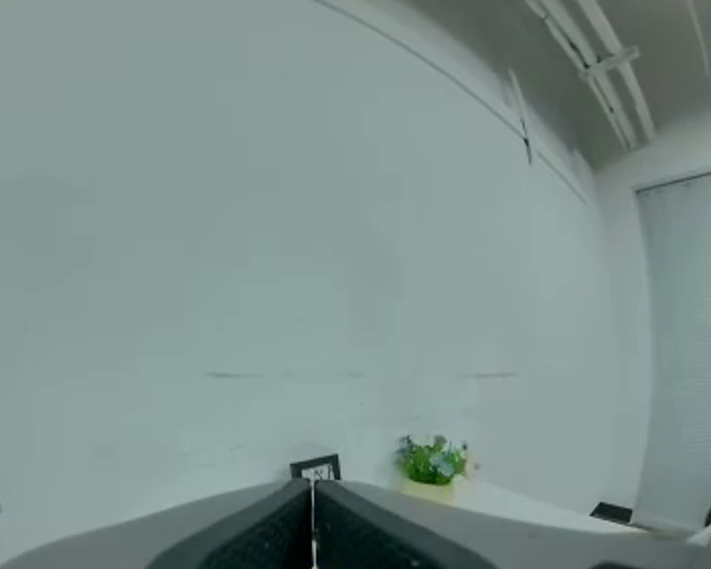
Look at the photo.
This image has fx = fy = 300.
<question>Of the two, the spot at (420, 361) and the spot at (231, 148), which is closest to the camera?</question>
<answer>the spot at (231, 148)</answer>
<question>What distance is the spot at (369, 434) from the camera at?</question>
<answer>62.1 centimeters</answer>
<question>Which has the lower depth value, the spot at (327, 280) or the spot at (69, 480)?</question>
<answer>the spot at (69, 480)</answer>
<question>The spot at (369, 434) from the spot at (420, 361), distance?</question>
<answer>22.4 centimeters</answer>
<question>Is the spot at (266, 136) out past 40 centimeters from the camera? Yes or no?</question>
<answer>yes</answer>
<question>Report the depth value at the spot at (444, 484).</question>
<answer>57.5 centimeters</answer>
